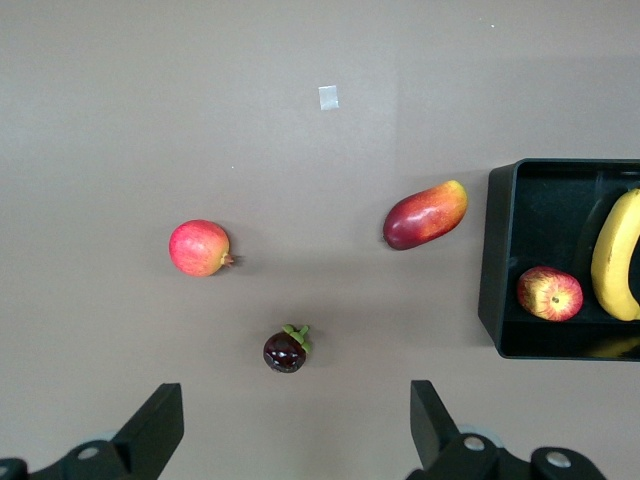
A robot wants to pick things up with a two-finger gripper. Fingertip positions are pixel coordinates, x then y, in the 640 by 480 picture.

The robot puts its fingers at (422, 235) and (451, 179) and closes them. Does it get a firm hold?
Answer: No

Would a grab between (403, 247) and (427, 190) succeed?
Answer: No

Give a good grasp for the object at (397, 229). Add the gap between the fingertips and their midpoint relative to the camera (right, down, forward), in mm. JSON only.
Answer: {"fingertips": [[411, 186], [435, 243]], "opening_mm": 83, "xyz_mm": [132, -38, 510]}

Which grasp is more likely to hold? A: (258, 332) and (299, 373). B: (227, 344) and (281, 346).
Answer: A

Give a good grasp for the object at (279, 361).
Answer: [[260, 338], [315, 354]]

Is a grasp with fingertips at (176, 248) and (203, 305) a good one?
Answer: No

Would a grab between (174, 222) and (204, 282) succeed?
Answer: Yes

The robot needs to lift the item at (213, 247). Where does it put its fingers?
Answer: [[183, 218], [217, 276]]

